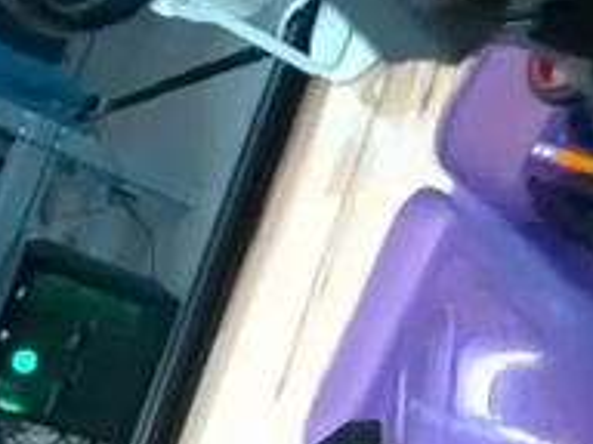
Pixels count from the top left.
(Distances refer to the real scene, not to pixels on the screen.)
How far apart, point to point, are the spot at pixel (474, 390) and the spot at pixel (566, 13)?

170 mm

Let me check the distance from the spot at pixel (313, 254) to the spot at pixel (393, 155).

72 mm

how much farther is the spot at pixel (393, 155) compared to the spot at pixel (495, 371)

145 mm

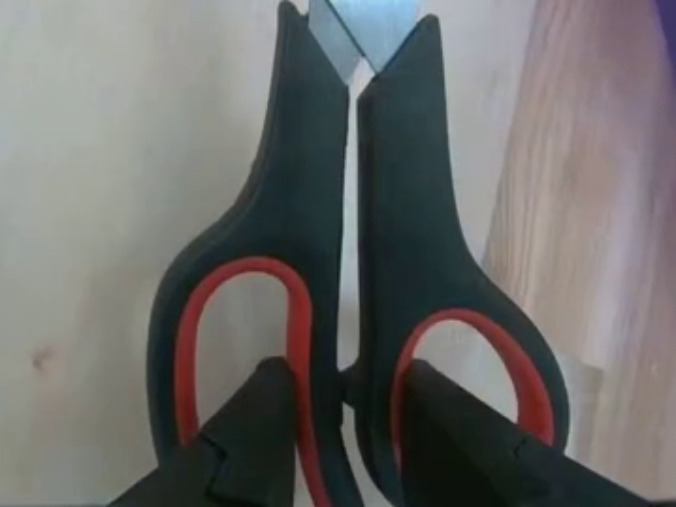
How far apart, point to point, are the spot at pixel (339, 12) and the spot at pixel (63, 311)?

78 mm

Let me check the distance from the spot at pixel (128, 334) to the spot at pixel (345, 110).

66 mm

how much farther is the spot at pixel (63, 311) compared to the spot at pixel (339, 12)

30 mm

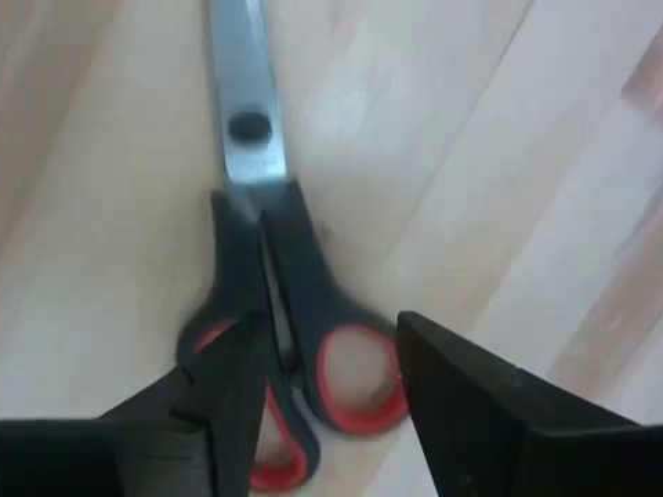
How far apart, point to point, are the spot at pixel (340, 311) and the spot at pixel (344, 66)?

70 mm

Let me check the distance from the spot at pixel (174, 76) to the spot at pixel (304, 227).

52 mm

